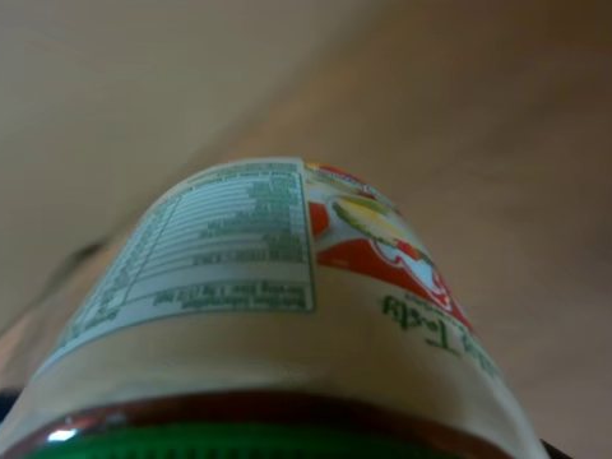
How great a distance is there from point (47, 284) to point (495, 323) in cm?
33.5

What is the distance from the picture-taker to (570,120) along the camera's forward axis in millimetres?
248

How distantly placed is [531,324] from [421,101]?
149 mm

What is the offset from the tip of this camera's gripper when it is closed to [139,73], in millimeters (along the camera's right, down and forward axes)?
(-83, -121, 126)

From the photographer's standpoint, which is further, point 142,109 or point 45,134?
point 142,109

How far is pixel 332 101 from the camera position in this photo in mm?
298

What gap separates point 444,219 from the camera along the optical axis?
0.26 metres

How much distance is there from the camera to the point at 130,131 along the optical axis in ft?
0.82

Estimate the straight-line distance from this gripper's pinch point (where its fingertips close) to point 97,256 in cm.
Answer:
29.2

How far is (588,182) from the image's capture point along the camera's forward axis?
0.780 ft

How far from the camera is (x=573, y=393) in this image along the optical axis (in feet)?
0.72

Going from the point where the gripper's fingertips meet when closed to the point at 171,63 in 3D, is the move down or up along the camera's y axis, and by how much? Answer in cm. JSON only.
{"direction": "up", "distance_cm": 12.9}

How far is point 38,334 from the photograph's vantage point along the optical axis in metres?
0.34

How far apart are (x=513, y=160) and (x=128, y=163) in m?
0.24

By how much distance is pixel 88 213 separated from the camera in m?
0.29

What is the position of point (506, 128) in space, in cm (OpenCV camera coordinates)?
(11.8, -6.0, 25.7)

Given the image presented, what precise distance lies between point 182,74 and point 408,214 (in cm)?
16.1

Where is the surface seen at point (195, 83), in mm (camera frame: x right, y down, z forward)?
(-68, -90, 249)

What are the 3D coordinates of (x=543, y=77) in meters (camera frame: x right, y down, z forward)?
(0.139, -0.090, 0.257)

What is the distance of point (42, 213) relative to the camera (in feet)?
0.86

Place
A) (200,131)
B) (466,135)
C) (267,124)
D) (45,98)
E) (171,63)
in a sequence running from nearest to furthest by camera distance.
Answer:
1. (45,98)
2. (171,63)
3. (466,135)
4. (200,131)
5. (267,124)

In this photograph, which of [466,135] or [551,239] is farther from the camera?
[466,135]

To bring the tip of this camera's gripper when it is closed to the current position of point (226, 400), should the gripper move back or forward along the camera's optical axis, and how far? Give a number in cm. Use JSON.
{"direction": "back", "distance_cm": 4.3}

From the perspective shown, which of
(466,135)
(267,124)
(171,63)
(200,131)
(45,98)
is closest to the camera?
(45,98)

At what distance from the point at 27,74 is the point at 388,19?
0.23 meters

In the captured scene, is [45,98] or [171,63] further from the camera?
[171,63]

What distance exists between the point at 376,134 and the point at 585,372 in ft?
0.57
